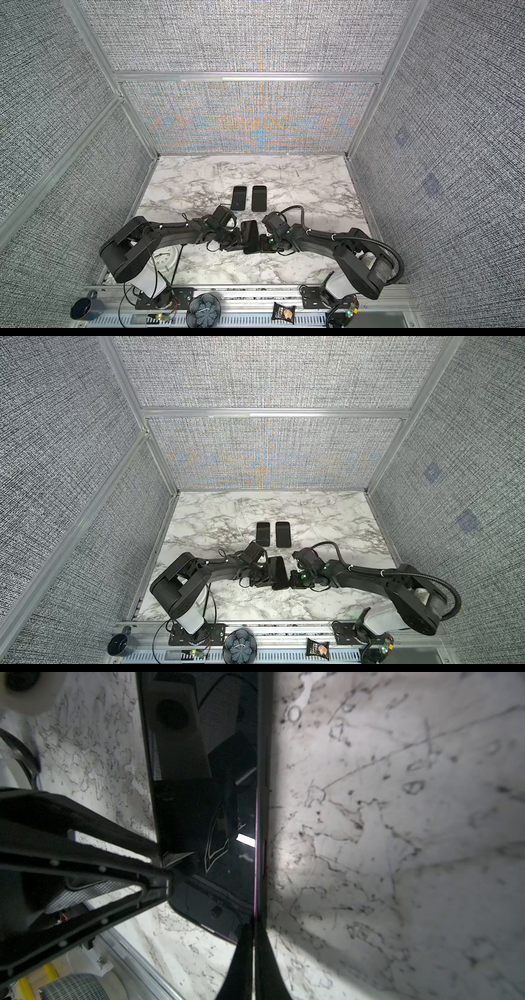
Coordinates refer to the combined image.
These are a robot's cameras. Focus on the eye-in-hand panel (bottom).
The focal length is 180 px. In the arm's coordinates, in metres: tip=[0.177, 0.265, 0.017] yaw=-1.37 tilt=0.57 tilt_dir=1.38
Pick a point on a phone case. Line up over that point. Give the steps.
Phone case: pixel (263, 786)
Going straight down, the gripper lands at: (263, 919)
Error right in the image ≈ 0.001 m
Error up in the image ≈ 0.070 m
Image right, in the arm's axes = (cos(yaw), sin(yaw)) = (cos(-1.37), sin(-1.37)) = (0.199, -0.980)
Image up, in the arm's axes = (-sin(yaw), cos(yaw)) = (0.980, 0.199)
Move = error right × image right + error up × image up = 0.001 × (0.199, -0.980) + 0.070 × (0.980, 0.199) = (0.069, 0.013) m
New position = tip + move = (0.177, 0.265) + (0.069, 0.013) = (0.246, 0.278) m
Length of the move = √(0.069² + 0.013²) = 0.070 m
Lined up before the move (within 0.02 m)? 0.070 ≥ 0.02, so no
